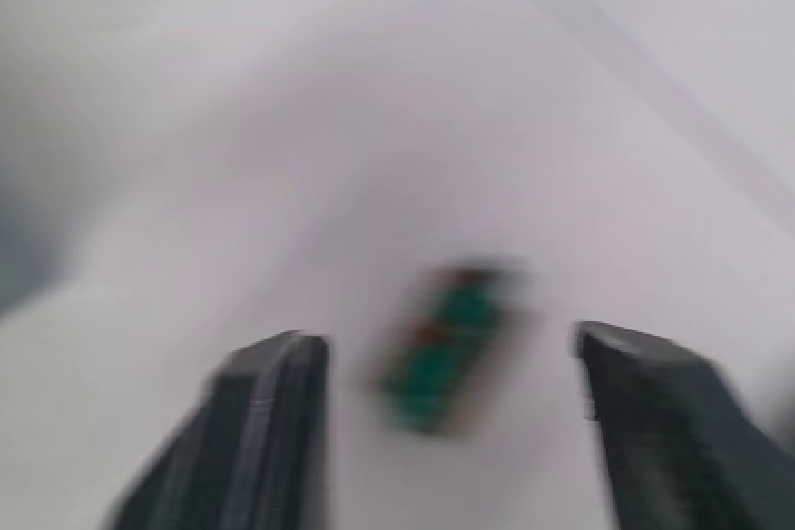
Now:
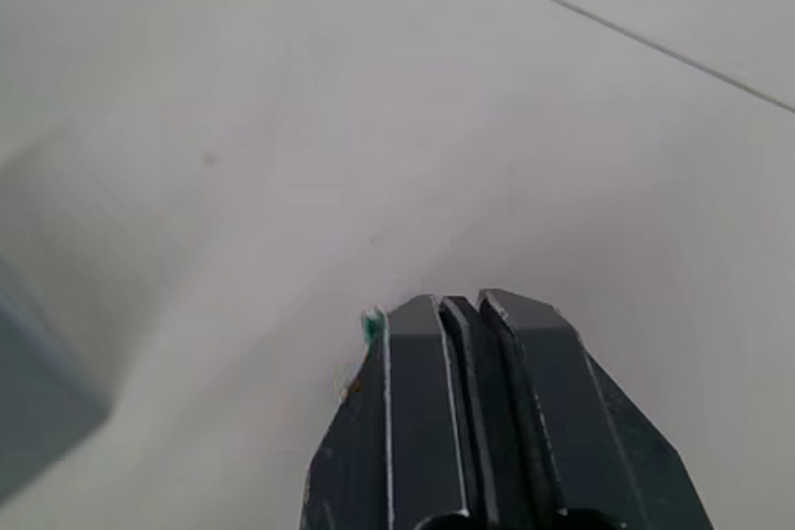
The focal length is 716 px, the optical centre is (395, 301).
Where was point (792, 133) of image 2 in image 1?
[656, 83]
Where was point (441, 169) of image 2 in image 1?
[358, 69]
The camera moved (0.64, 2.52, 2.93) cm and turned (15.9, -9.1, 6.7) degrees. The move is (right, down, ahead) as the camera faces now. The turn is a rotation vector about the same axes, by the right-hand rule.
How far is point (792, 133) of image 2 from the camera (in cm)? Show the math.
Same point in image 1: (656, 83)
Lens distortion: small
With the camera's turn undone = (656, 83) rotated by (-15.9, 9.1, -6.7) degrees = (760, 245)
Parallax in y = 245 − 133 = 112 px
Pixels from centre = 245 − 301 = -56 px
Depth = (focal length × move down − pixels from centre × move ahead) / parallax = (716 × 2.52 − (-56) × 2.93) / 112 = (1804.32 − (-164.08)) / 112 = 1968.4 / 112 = 17.6 cm
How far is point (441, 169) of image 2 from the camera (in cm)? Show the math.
Same point in image 1: (358, 69)
Lens distortion: small
With the camera's turn undone = (358, 69) rotated by (-15.9, 9.1, -6.7) degrees = (457, 274)
Parallax in y = 274 − 169 = 105 px
Pixels from centre = 274 − 301 = -27 px
Depth = (focal length × move down − pixels from centre × move ahead) / parallax = (716 × 2.52 − (-27) × 2.93) / 105 = (1804.32 − (-79.11)) / 105 = 1883.43 / 105 = 17.9 cm
